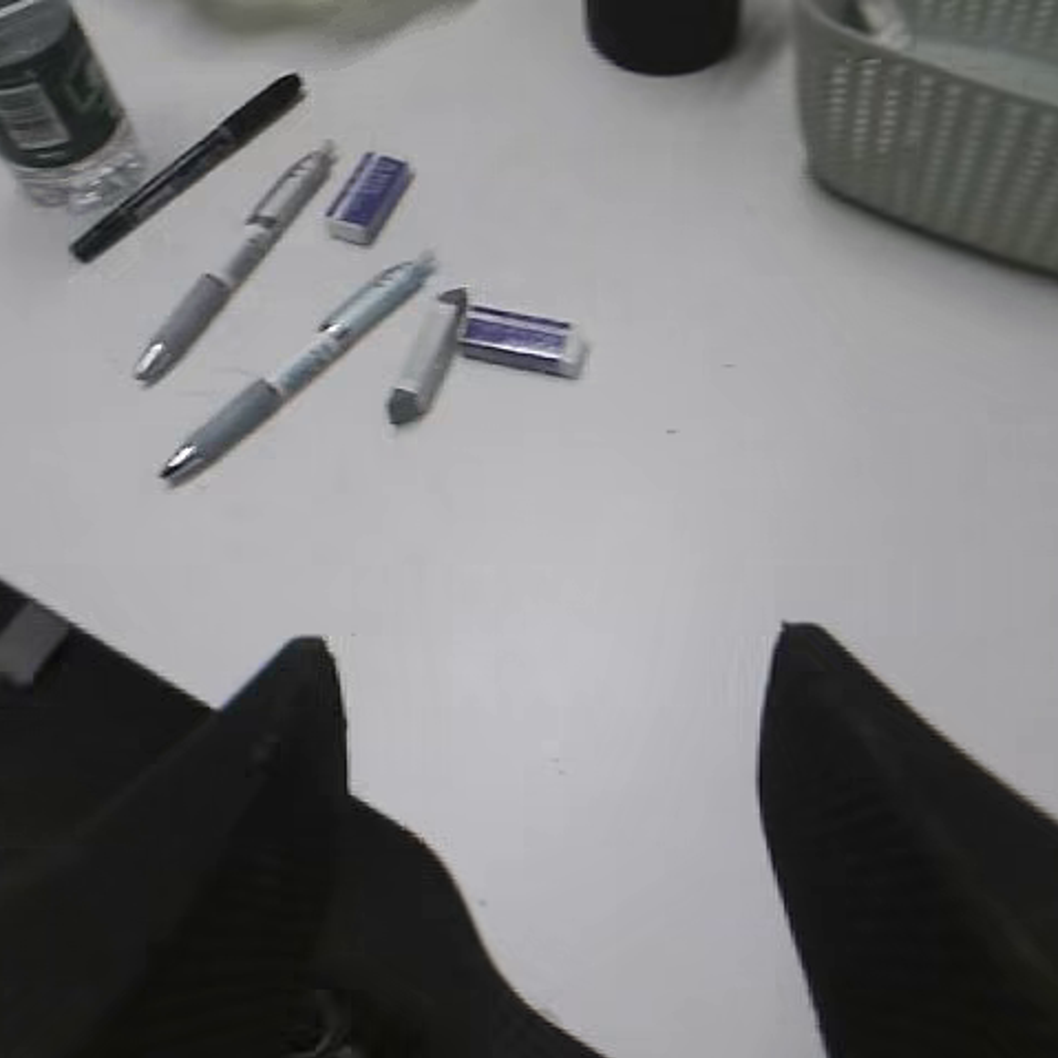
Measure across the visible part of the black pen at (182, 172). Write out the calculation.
True span ~ 13.5 cm
Opposite edges: (75, 257), (301, 79)
Span in the image = sqrt((301 - 75)**2 + (257 - 79)**2) = 288 px
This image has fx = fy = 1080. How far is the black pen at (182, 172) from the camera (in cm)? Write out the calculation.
Depth = focal length * true span / span in the image = 1080 * 13.5 / 288 = 50.6 cm
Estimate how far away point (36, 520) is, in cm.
41.2
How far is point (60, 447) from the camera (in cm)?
42.7
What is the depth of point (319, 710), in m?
0.108
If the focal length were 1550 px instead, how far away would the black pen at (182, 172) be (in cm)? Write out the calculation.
Depth = focal length * true span / span in the image = 1550 * 13.5 / 288 = 72.7 cm
